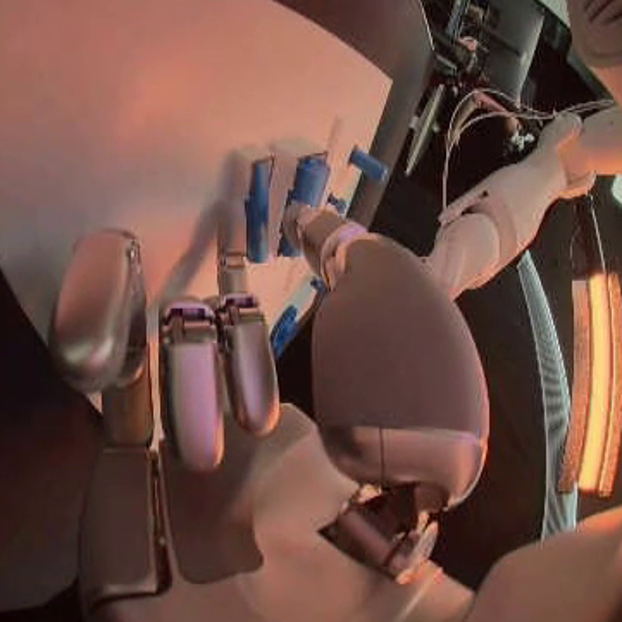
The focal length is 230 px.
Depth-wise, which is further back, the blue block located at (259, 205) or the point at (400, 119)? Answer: the point at (400, 119)
